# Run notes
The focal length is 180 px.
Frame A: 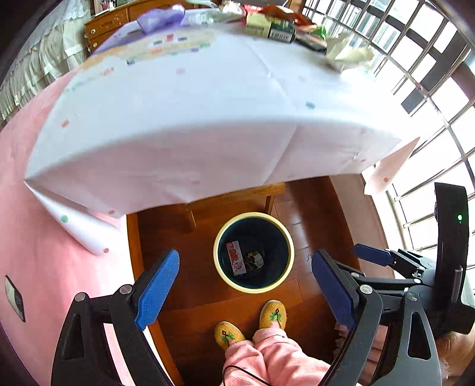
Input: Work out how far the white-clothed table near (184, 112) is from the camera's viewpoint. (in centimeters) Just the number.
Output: 15.9
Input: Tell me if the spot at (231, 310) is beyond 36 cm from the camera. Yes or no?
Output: yes
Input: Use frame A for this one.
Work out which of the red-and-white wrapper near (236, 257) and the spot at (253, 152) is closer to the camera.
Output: spot at (253, 152)
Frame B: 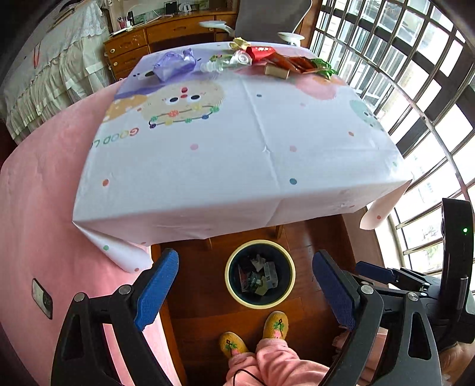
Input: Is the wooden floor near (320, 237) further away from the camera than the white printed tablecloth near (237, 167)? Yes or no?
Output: yes
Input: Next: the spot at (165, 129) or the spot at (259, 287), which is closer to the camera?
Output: spot at (165, 129)
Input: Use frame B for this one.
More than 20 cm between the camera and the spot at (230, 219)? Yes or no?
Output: yes
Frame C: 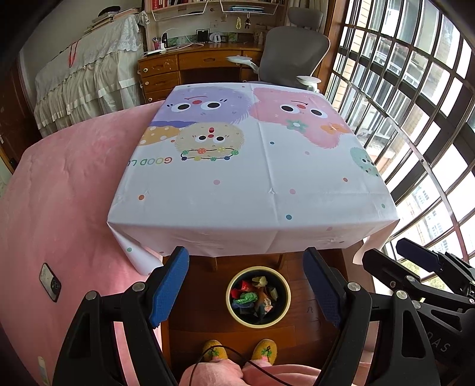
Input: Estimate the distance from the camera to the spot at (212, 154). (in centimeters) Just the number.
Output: 48.8
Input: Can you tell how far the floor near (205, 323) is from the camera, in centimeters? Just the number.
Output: 81.9
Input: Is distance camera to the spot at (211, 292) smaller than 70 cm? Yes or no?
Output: no
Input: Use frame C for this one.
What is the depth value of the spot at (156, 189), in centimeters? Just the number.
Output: 41.2
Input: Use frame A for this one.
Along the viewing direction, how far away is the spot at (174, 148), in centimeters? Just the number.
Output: 16.0
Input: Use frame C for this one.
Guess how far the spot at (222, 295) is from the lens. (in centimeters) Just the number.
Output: 92.0
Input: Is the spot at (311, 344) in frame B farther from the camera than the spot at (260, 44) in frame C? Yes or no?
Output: no
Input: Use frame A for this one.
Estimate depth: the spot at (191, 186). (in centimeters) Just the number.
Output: 22.6
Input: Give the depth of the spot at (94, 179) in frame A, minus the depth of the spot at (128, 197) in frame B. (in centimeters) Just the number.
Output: -11.0
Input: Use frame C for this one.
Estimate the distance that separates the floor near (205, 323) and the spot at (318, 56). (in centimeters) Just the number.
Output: 187.4
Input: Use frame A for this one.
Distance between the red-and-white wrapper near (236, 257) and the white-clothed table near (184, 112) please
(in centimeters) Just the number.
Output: 62.9
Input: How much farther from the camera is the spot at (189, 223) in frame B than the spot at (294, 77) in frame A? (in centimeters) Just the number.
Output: 10.0
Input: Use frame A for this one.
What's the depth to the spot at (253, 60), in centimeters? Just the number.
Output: 21.8
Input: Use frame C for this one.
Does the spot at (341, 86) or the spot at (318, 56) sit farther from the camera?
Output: spot at (341, 86)
